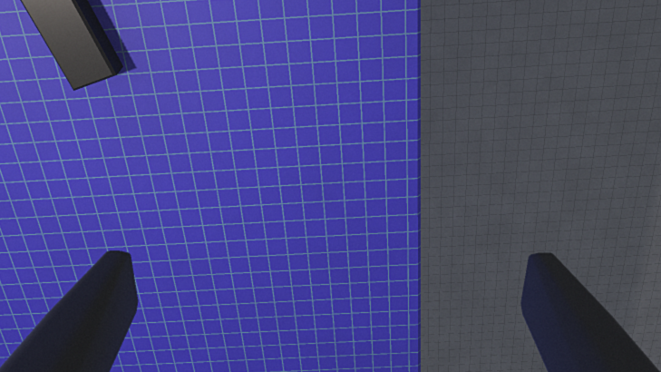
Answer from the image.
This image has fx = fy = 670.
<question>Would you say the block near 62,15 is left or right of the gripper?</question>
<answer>left</answer>
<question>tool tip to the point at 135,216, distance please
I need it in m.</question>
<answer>0.31</answer>
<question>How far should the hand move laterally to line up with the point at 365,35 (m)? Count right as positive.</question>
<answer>+0.02</answer>
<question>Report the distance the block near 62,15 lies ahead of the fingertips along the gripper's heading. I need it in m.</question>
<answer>0.23</answer>
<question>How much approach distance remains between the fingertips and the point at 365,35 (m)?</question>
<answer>0.25</answer>
